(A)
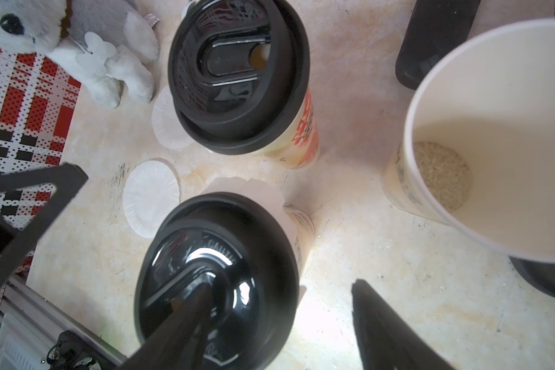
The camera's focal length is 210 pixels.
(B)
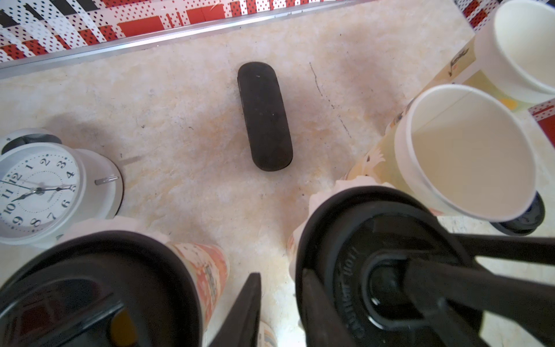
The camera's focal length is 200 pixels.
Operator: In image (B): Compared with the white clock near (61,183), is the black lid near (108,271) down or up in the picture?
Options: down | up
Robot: down
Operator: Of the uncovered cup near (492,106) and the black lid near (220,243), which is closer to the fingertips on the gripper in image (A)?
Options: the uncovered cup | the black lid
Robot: the black lid
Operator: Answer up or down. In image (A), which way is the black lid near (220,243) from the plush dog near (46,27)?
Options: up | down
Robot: down
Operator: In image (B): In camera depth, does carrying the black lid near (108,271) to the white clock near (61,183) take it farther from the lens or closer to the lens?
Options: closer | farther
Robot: farther
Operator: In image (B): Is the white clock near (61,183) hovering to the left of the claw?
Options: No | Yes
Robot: Yes
